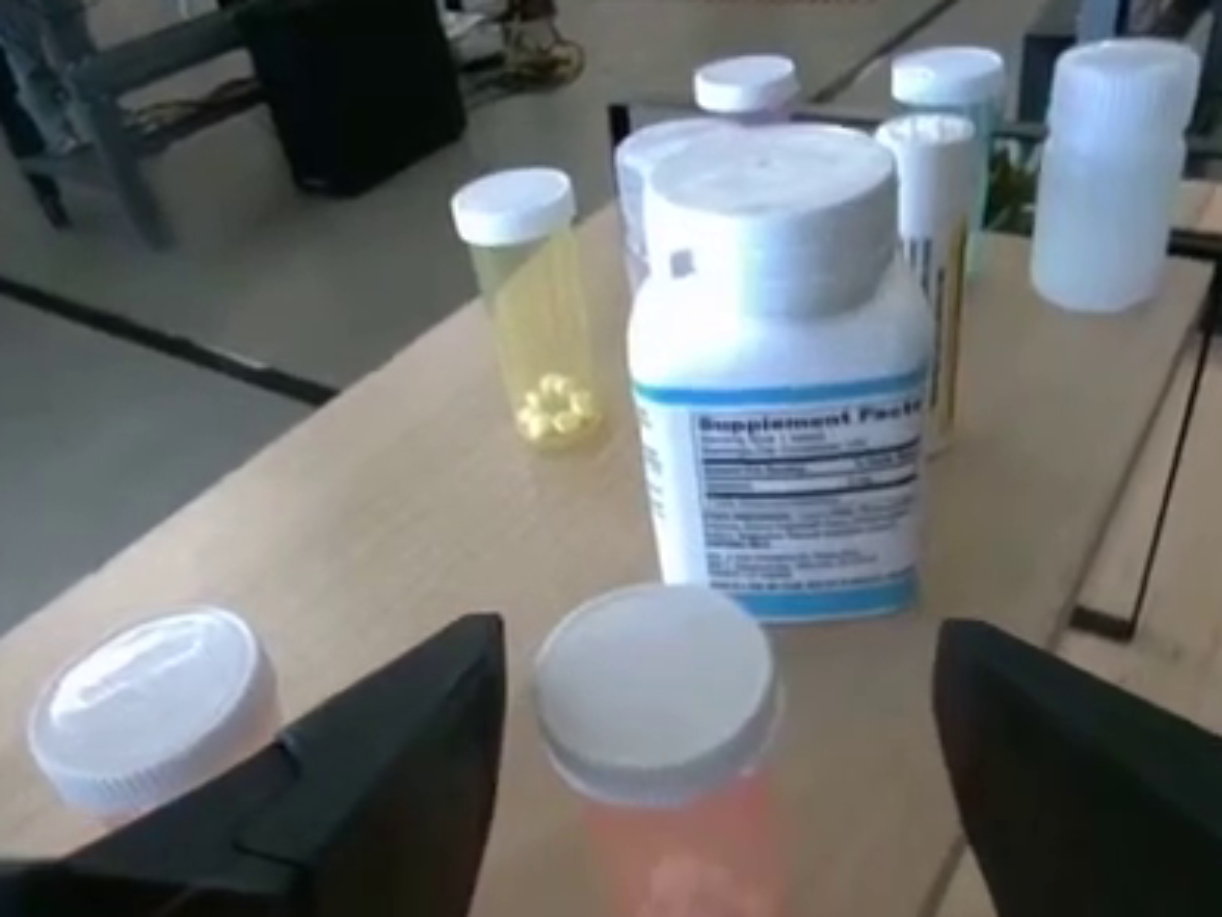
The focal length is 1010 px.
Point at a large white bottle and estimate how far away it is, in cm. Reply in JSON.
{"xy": [1123, 88], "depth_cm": 23.9}
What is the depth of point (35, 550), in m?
1.91
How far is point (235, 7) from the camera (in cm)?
292.4
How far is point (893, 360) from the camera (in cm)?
15.9
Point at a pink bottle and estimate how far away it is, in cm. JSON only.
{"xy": [659, 687], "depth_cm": 10.5}
